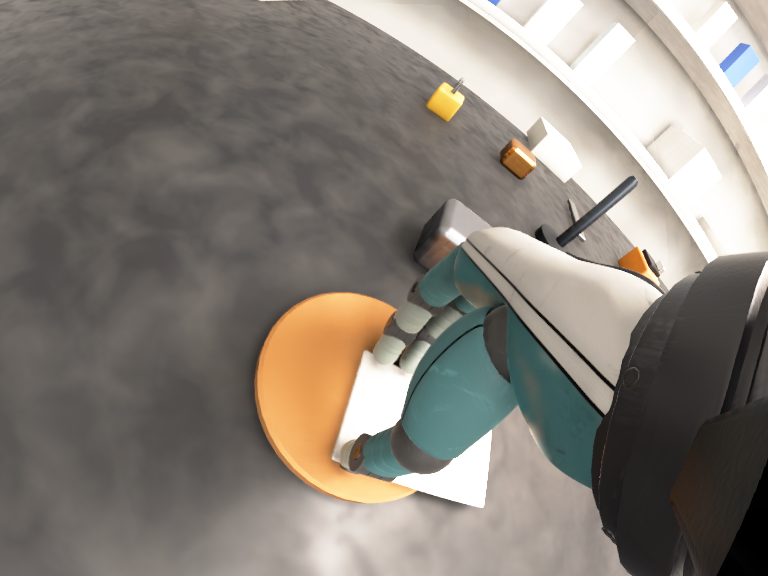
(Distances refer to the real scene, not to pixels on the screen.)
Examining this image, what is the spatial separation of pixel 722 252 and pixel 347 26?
4.999 feet

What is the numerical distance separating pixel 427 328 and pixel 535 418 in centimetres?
12.8

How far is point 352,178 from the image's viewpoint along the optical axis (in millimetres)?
303

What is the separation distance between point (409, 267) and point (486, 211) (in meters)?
0.180

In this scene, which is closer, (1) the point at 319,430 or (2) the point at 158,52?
(1) the point at 319,430

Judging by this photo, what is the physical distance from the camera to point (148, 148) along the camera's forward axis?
204mm

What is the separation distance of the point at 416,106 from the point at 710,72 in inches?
39.15

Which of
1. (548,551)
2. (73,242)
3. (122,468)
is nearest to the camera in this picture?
(122,468)

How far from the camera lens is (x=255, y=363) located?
17.4 centimetres

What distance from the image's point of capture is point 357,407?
17.6 cm

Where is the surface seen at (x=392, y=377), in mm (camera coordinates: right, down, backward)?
(5, 50, -197)

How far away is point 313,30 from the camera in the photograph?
1.610ft

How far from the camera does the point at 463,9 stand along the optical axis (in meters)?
1.009

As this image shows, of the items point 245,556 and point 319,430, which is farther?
point 319,430

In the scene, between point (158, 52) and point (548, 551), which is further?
point (158, 52)

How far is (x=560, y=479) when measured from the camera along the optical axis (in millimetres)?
238

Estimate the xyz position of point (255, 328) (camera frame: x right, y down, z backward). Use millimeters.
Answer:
(-68, 22, -184)

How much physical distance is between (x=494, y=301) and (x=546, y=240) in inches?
15.08

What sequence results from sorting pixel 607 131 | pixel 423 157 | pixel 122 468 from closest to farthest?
pixel 122 468 < pixel 423 157 < pixel 607 131

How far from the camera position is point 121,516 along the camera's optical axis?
10.0 cm

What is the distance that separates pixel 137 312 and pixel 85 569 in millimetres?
125

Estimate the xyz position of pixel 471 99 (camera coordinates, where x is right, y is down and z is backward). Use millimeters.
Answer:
(192, -413, -705)

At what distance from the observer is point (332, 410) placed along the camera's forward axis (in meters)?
0.172
